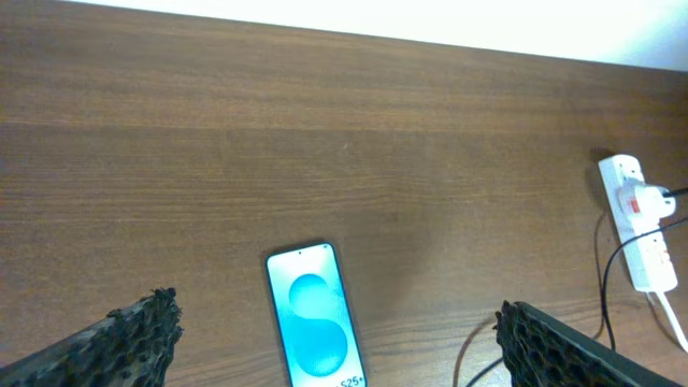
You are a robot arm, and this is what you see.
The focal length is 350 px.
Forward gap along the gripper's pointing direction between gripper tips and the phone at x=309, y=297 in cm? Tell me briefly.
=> 21.0 cm from the fingertips.
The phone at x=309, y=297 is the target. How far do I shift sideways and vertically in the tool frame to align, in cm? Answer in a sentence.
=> Move the gripper 3.7 cm left and 18.5 cm down.
